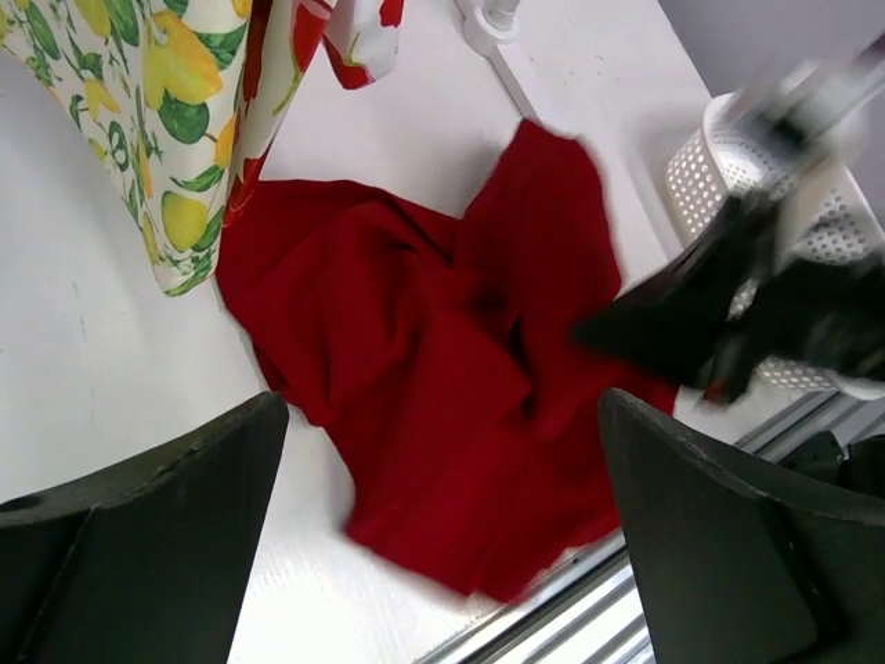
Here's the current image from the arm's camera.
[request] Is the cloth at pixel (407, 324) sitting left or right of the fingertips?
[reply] Left.
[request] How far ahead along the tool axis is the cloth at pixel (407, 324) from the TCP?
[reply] 17.7 cm.
